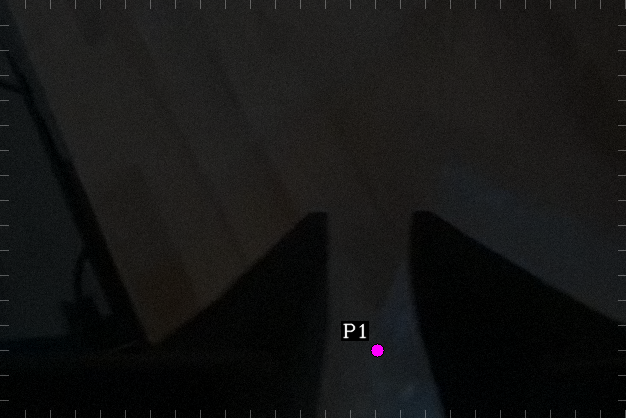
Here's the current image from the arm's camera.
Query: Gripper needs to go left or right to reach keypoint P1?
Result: right
